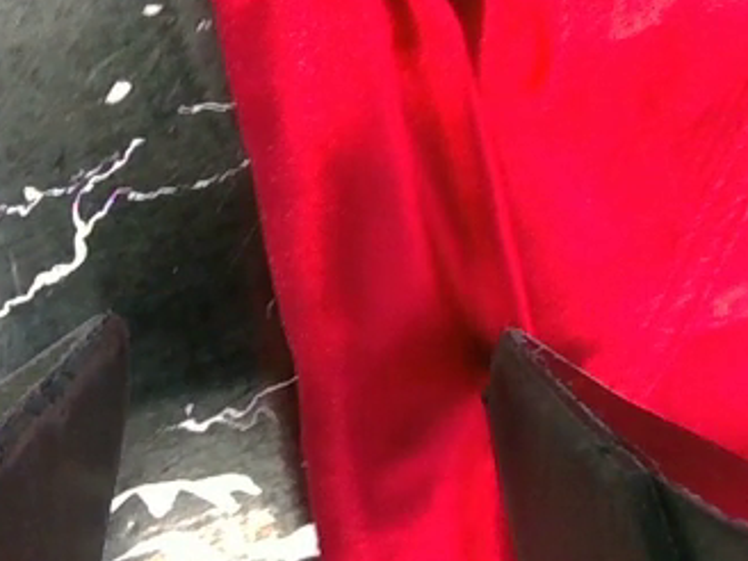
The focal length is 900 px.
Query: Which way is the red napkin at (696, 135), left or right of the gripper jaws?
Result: right
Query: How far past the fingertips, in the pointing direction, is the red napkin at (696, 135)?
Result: 34 mm
